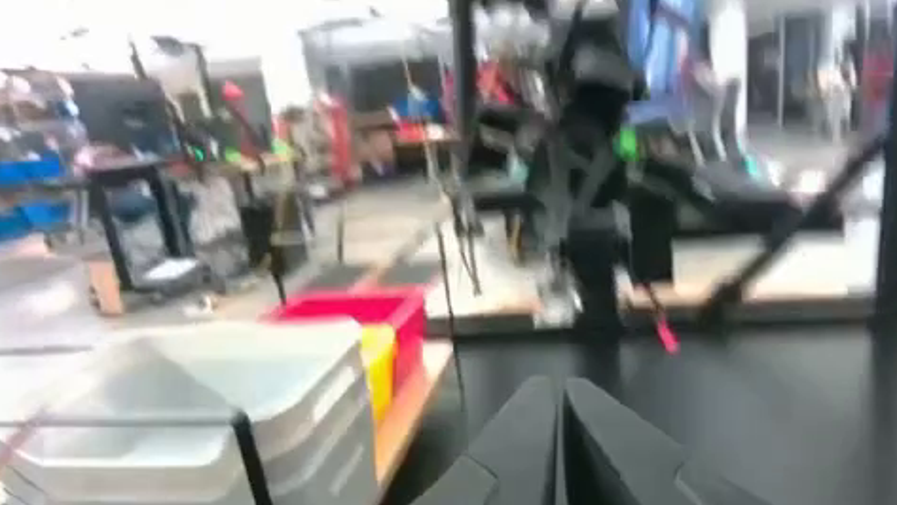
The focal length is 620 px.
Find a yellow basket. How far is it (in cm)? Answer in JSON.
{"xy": [378, 340], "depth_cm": 55.8}
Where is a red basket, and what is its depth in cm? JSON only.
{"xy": [391, 306], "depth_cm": 66.7}
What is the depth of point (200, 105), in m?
4.094
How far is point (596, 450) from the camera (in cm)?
8.0
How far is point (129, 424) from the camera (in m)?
0.321
